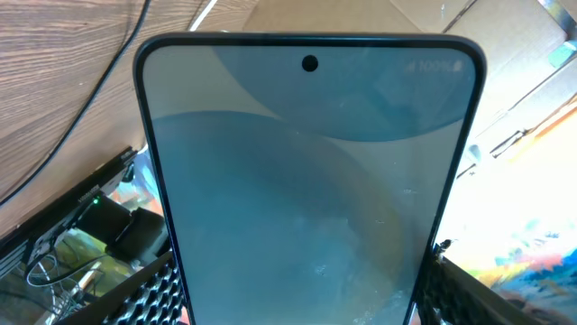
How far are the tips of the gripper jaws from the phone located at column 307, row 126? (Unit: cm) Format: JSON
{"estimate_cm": 5.0}
